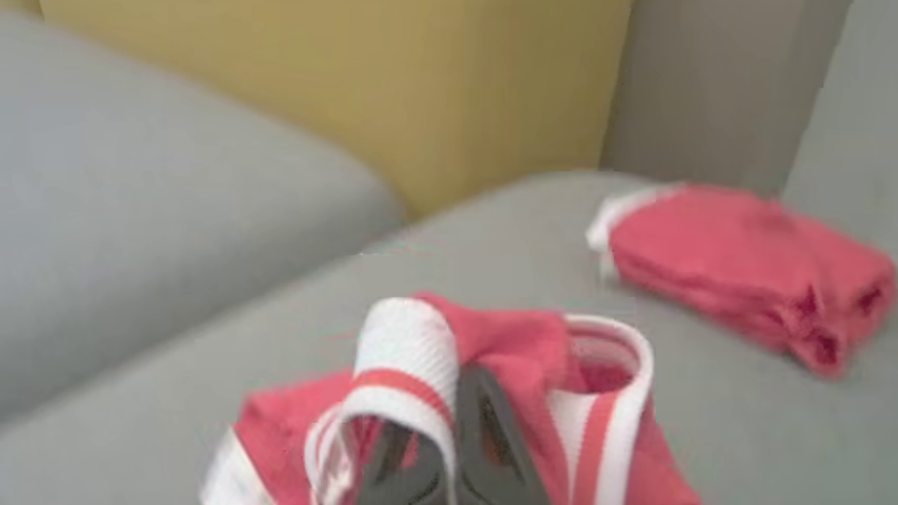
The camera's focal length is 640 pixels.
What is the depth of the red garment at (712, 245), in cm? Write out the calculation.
Physical span ≈ 18.2 cm
Endpoints: (614, 198), (878, 326)
Span in pixels = √((878 - 614)² + (326 - 198)²) = 293 px
Depth = focal length × physical span / span in pixels = 640 × 18.2 / 293 = 39.8 cm
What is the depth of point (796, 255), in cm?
38.8
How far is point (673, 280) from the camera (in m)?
0.395
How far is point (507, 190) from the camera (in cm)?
59.1
